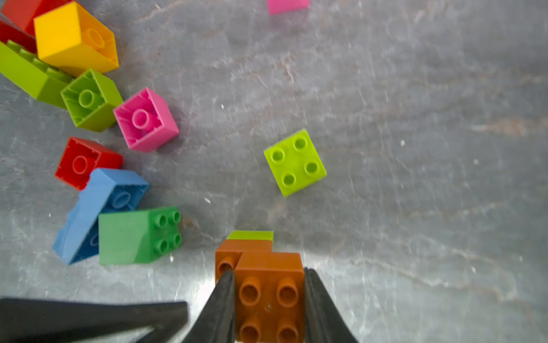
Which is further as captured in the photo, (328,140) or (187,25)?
(187,25)

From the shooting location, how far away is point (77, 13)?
0.143 meters

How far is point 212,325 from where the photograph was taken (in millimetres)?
61

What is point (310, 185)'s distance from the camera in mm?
143

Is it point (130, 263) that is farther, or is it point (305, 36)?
point (305, 36)

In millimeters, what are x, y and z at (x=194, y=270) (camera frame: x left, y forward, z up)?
(59, 152, -74)

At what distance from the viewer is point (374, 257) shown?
0.135m

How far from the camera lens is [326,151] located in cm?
14.3

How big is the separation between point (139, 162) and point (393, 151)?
7.95 inches

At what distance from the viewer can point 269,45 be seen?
0.504 feet

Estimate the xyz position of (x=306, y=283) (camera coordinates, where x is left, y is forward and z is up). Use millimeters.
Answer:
(-16, 81, -44)

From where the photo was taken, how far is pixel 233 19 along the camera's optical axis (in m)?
0.159

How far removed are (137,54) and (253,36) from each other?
0.346 ft

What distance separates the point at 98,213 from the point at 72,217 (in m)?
0.022

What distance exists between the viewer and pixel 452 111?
5.23 inches

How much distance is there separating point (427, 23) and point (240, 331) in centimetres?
20.7

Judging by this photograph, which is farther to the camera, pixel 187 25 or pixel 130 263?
pixel 187 25
